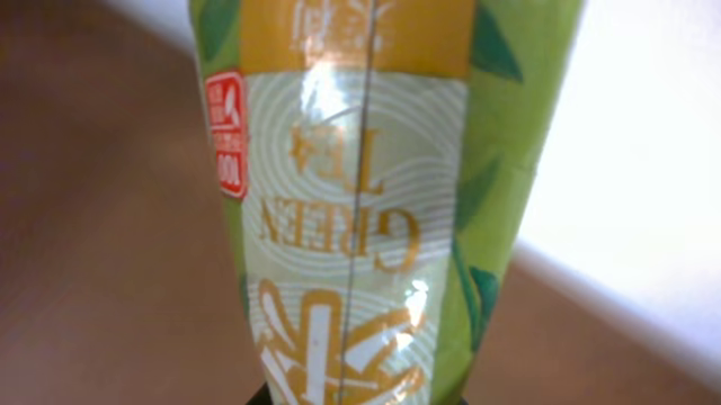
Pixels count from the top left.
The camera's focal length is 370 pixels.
Query: Camera-to-point at (537, 266) range?
Result: 46.8 centimeters
Query: Which sits closer to the camera, the point at (77, 387) or the point at (540, 335), in this frame?
Result: the point at (77, 387)
Query: distance from the point at (77, 387) to the point at (540, 335)?
Result: 47.0 centimeters
Query: So how far is the point at (97, 358) from the point at (537, 266)?
Result: 48.2 centimeters
Query: what is distance of the point at (176, 309) to the camera
Result: 33.7 centimeters
Query: Find the distance between the point at (97, 358) and the camera.
Result: 30.3 centimeters
Query: At what distance from the camera does the point at (199, 348) appear?
Result: 32.9 centimeters
